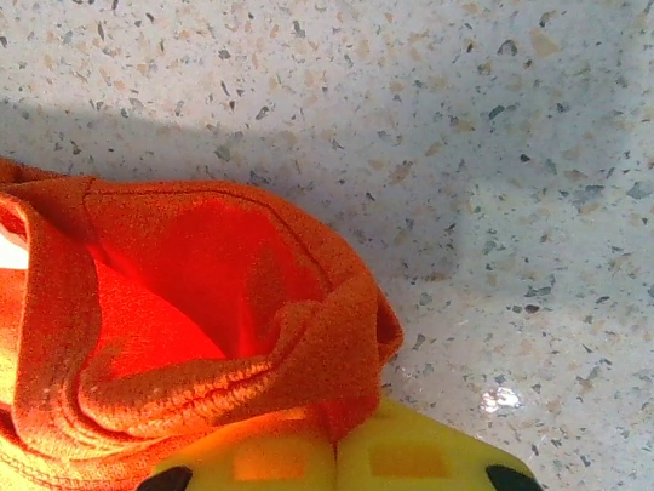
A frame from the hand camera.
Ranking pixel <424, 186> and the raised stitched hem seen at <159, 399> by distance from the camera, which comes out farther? Pixel <424, 186>.
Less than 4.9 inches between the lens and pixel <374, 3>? Yes.
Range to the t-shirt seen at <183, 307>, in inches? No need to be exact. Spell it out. Four inches.
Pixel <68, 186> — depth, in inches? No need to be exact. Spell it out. Four inches.
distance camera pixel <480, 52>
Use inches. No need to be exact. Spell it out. Four inches.
